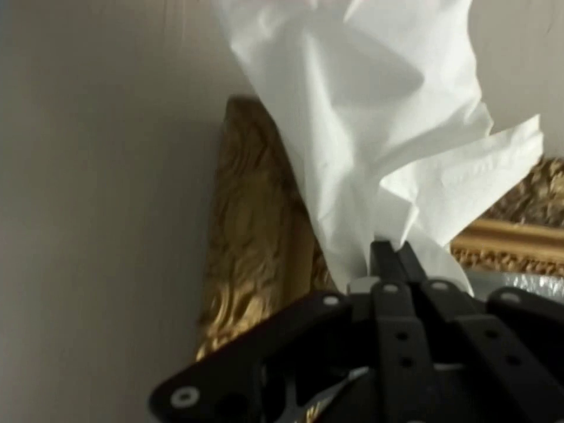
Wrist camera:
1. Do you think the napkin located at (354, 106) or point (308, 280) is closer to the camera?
The nearer one is the napkin located at (354, 106).
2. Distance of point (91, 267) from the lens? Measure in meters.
Somewhere near 0.215 m.
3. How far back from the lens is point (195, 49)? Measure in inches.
The camera is 9.1 in from point (195, 49).
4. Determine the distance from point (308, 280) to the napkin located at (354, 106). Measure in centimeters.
About 7.8 cm.
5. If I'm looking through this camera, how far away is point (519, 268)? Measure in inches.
I'd estimate 9.6 in.
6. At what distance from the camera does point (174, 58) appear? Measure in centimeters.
Approximately 22.8 cm.
